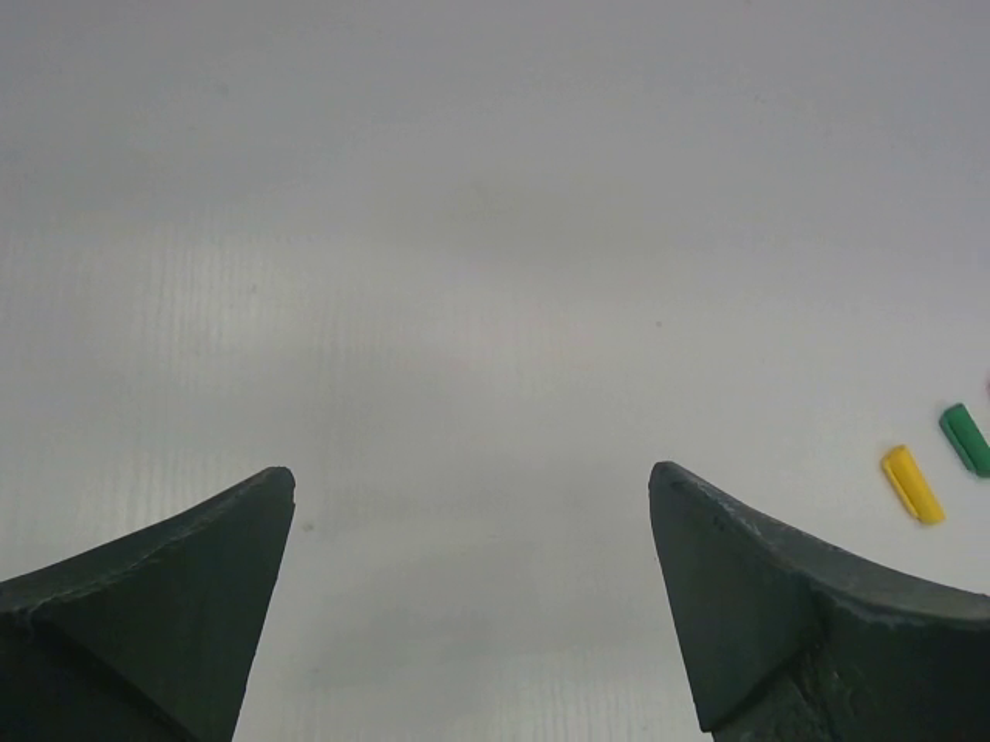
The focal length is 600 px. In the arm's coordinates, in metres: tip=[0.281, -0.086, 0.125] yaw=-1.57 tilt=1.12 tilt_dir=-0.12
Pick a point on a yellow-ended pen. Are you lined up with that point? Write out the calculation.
Yellow-ended pen: pixel (899, 464)
Going straight down, the gripper lands at: (418, 504)
Offset right in the image ≈ 0.245 m
Offset up in the image ≈ 0.022 m
Image right, in the arm's axes = (cos(yaw), sin(yaw)) = (cos(-1.57), sin(-1.57)) = (0.001, -1.000)
Image up, in the arm's axes = (-sin(yaw), cos(yaw)) = (1.000, 0.001)
Move = offset right × image right + offset up × image up = 0.245 × (0.001, -1.000) + 0.022 × (1.000, 0.001) = (0.022, -0.245) m
Target = tip + move = (0.281, -0.086) + (0.022, -0.245) = (0.303, -0.331) m
Distance to move = √(0.022² + (-0.245)²) = 0.246 m
Lined up (within 0.02 m)? 0.246 ≥ 0.02, so no
